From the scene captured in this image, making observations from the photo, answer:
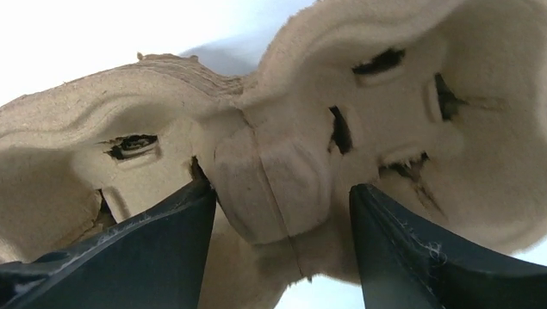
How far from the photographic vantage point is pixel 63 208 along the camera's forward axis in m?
0.15

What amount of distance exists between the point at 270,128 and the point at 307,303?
0.16 metres

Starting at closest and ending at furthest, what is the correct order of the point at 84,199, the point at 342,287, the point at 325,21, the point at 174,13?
the point at 325,21
the point at 84,199
the point at 174,13
the point at 342,287

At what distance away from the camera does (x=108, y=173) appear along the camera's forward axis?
15.2 cm

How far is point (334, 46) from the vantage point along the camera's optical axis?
4.37 inches

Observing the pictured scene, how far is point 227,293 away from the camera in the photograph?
13.4 cm

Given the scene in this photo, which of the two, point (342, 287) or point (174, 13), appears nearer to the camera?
point (174, 13)

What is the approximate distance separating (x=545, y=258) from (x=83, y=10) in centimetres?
29.8

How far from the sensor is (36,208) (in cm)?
14.4

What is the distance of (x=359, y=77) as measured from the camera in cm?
13.3

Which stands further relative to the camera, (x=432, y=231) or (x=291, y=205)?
(x=291, y=205)

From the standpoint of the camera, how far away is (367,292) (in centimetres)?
12.0

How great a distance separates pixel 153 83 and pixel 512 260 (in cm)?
9.9

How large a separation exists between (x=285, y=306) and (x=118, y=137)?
5.95 inches

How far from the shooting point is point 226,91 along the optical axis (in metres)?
0.11

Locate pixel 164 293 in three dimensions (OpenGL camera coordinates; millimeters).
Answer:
(-26, -34, -92)

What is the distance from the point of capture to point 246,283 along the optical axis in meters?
0.13

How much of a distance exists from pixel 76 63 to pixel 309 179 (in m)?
0.15

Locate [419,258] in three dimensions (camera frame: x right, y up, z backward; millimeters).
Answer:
(29, -21, -75)

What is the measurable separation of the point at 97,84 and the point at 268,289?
0.09 meters

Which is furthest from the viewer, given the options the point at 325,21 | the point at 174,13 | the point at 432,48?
the point at 174,13

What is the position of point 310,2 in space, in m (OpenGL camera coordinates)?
(0.019, 0.077, -0.185)

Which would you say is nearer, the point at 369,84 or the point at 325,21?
the point at 325,21
